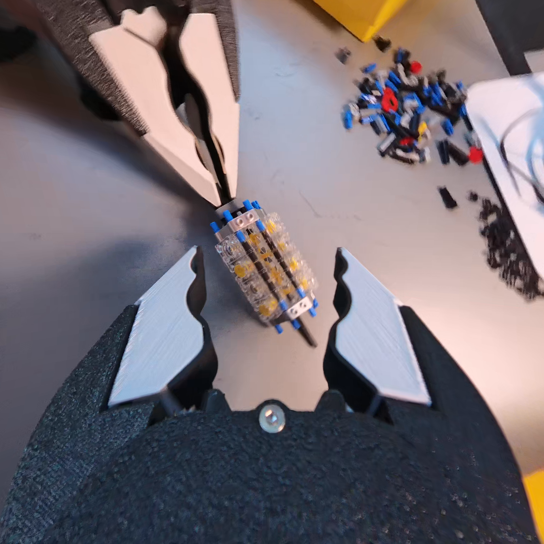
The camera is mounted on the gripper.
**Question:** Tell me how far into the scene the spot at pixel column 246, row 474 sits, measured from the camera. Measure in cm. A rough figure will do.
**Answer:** ~4 cm

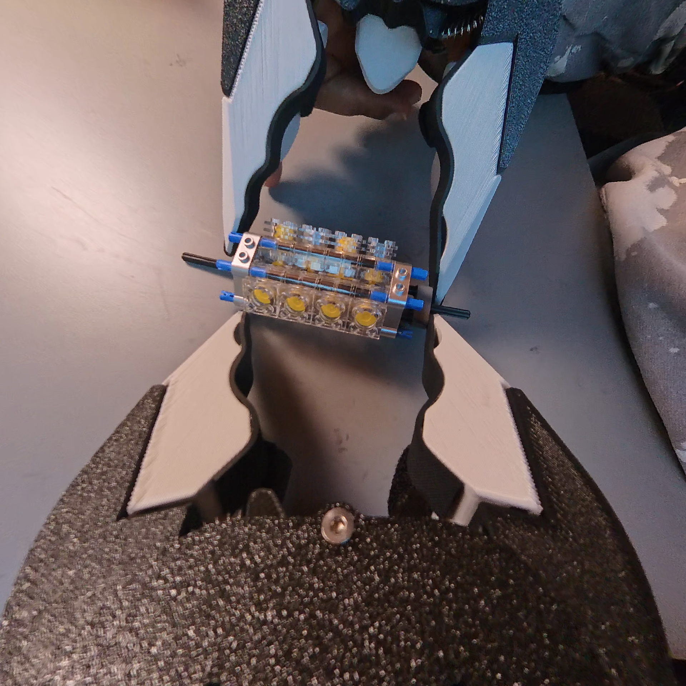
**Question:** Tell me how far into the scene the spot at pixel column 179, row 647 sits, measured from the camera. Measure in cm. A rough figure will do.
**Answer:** ~4 cm

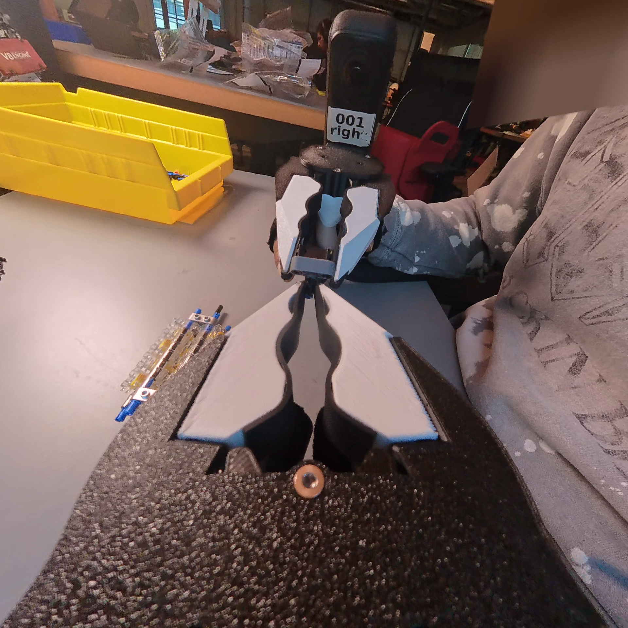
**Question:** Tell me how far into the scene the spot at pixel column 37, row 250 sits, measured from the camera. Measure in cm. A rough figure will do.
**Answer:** ~28 cm

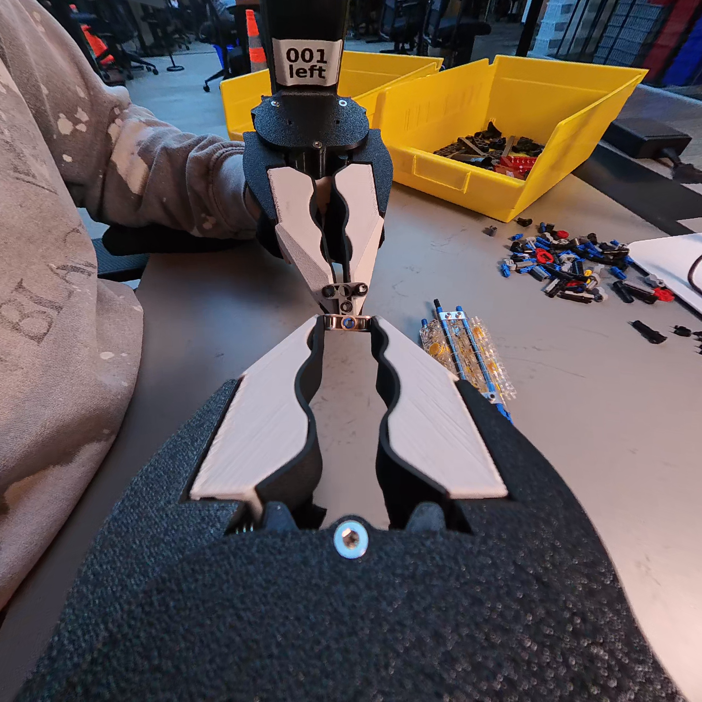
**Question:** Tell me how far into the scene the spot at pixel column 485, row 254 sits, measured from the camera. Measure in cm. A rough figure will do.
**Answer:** ~32 cm

